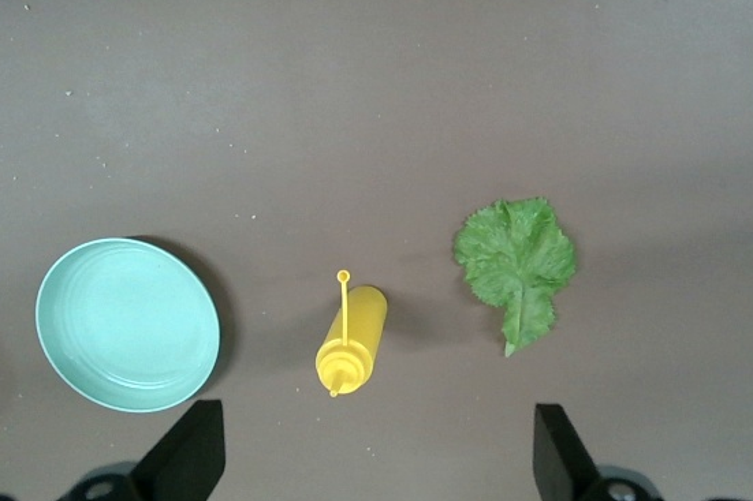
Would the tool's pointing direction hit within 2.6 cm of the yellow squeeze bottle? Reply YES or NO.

NO

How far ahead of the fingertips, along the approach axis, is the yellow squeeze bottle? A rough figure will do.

12 cm

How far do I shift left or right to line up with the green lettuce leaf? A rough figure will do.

right by 11 cm

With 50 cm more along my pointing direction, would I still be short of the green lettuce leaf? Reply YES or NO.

NO

